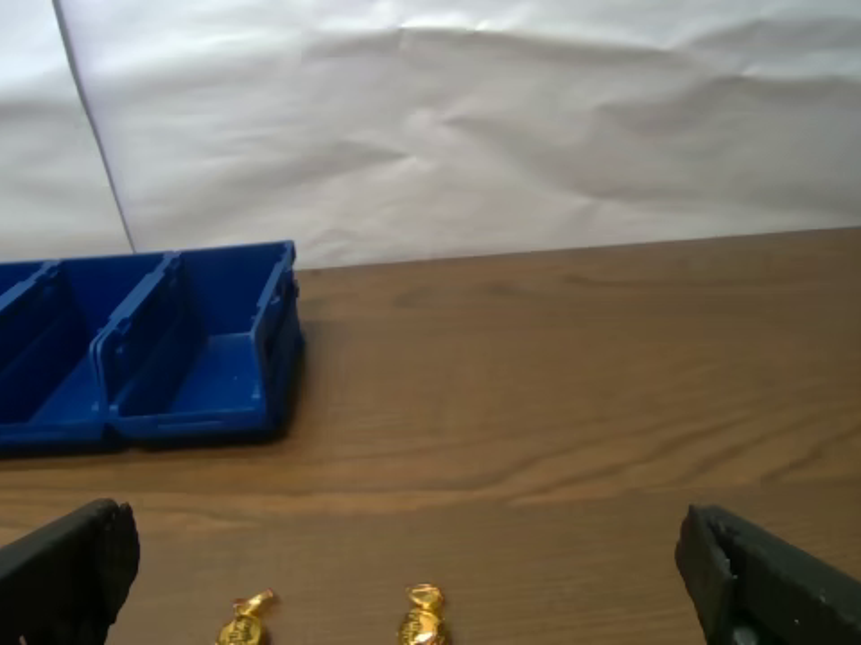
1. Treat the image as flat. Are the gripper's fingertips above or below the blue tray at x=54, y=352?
below
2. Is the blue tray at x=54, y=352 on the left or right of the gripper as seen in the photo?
left
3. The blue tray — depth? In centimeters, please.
45.0 cm
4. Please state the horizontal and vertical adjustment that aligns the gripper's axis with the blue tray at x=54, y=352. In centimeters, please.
left 28.2 cm / down 15.6 cm
